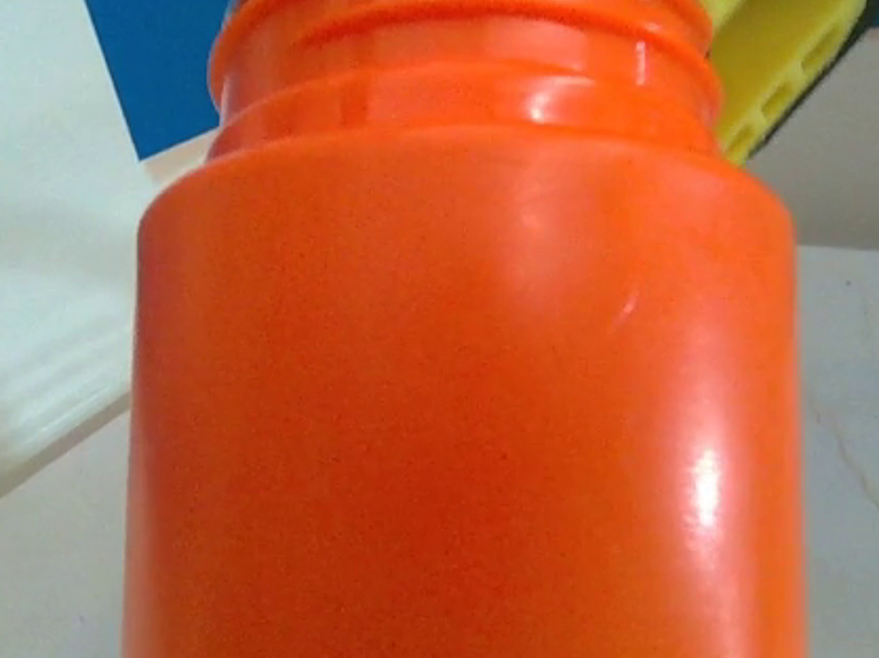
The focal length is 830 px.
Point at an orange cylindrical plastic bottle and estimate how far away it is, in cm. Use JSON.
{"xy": [464, 612], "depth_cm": 5.4}
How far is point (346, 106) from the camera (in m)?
0.062
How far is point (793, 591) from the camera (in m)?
0.064
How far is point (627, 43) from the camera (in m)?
0.065
